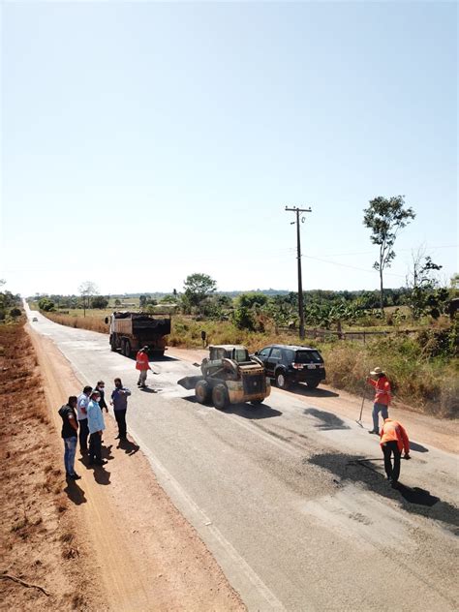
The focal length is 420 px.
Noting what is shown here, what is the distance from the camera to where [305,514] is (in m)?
7.43

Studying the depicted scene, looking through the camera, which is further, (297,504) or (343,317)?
(343,317)

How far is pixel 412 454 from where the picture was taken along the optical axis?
10305 millimetres

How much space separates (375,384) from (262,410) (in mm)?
3902

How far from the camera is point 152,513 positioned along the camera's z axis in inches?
296

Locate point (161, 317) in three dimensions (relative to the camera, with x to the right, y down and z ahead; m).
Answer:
(-4.70, 0.77, 29.05)

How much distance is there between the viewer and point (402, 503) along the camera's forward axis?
7.83 meters

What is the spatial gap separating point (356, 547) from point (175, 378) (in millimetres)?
13956

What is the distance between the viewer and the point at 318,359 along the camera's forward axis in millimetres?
16828

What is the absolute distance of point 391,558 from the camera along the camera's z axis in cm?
622

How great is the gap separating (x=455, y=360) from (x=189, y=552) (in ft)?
45.2

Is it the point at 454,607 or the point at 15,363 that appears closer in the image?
the point at 454,607

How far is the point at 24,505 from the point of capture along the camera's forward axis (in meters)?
8.23

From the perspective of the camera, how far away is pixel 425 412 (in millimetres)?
14039

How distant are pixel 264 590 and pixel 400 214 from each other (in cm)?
5319

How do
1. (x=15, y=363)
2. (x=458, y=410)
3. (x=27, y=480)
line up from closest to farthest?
1. (x=27, y=480)
2. (x=458, y=410)
3. (x=15, y=363)

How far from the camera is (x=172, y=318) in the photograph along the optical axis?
225ft

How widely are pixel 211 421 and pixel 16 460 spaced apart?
17.3ft

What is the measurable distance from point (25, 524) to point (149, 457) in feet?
10.2

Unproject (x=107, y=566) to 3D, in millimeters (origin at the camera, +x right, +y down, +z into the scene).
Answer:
(-1769, 3785, 6148)

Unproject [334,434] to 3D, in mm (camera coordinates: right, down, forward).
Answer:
(2923, 3570, 11750)

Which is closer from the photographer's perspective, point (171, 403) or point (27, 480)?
point (27, 480)

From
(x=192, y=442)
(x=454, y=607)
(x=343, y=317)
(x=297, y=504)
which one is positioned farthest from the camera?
(x=343, y=317)
